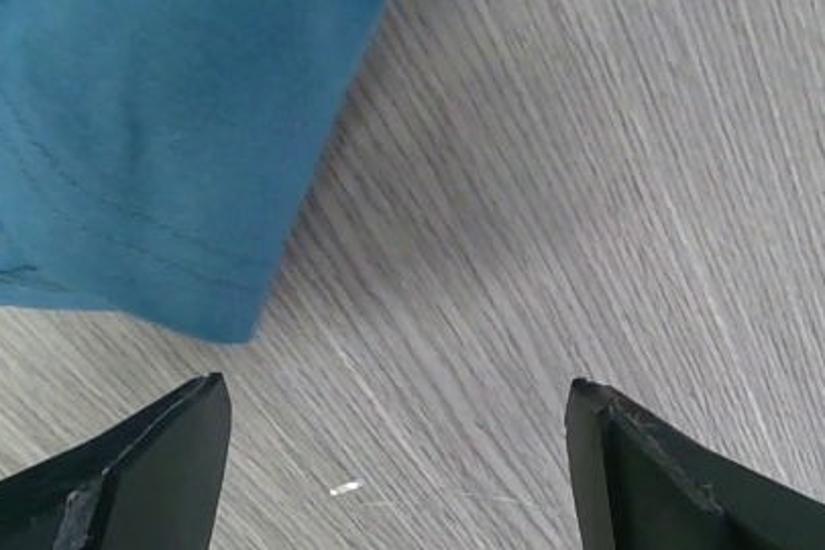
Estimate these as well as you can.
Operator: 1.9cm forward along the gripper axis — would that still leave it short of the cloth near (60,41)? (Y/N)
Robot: Y
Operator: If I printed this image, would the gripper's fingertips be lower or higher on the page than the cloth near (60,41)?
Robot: The gripper's fingertips are lower in the image.
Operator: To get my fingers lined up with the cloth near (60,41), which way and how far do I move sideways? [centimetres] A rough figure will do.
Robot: From here, 6cm to the left.
